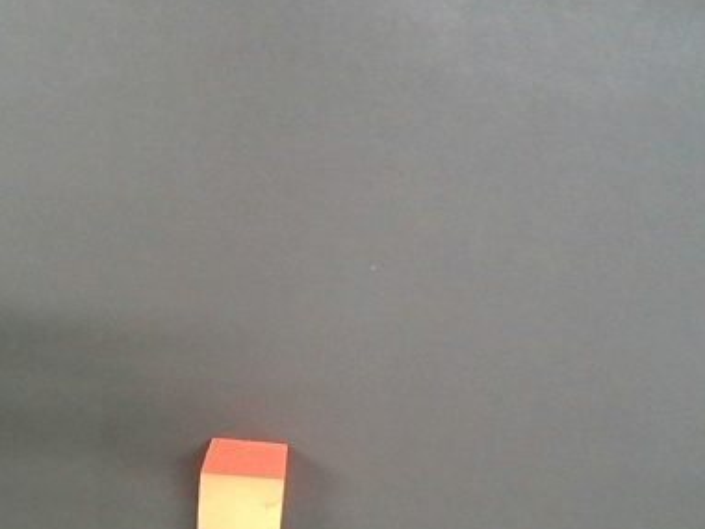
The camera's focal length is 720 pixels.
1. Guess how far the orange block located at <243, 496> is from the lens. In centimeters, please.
50.0 centimeters, roughly.
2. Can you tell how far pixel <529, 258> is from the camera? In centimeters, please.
53.9 centimeters from the camera.
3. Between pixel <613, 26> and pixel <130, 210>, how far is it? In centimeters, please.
Roughly 35.9 centimeters.
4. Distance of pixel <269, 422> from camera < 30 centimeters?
Nope.
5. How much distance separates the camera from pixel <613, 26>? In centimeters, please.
51.5 centimeters or so.
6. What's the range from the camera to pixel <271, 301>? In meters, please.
I'd say 0.533 meters.
